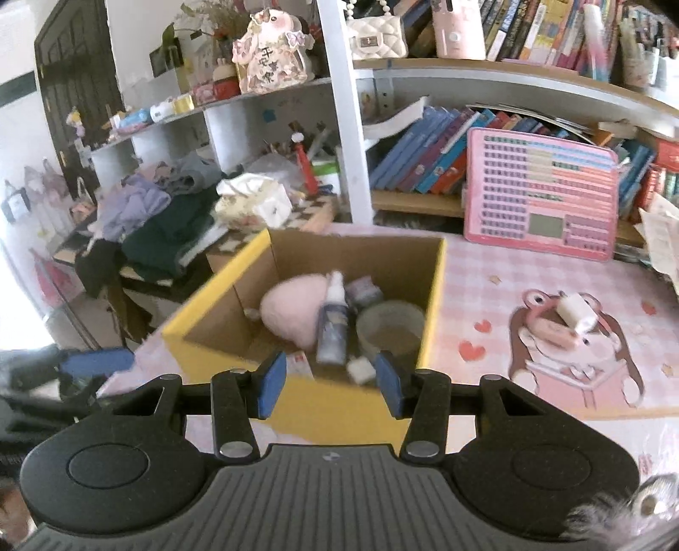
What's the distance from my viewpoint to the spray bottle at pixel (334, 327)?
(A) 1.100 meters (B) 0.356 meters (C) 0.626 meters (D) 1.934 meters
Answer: (B)
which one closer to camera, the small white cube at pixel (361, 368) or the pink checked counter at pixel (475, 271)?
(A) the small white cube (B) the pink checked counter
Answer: (A)
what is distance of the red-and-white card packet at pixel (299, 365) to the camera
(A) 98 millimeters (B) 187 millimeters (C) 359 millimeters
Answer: (C)
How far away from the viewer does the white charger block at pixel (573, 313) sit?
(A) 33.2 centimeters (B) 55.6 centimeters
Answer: (A)
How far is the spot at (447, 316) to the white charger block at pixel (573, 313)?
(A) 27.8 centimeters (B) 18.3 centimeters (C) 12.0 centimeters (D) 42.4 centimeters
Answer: (B)
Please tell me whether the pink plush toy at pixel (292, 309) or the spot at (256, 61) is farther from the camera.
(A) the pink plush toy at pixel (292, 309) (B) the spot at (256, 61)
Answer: (B)
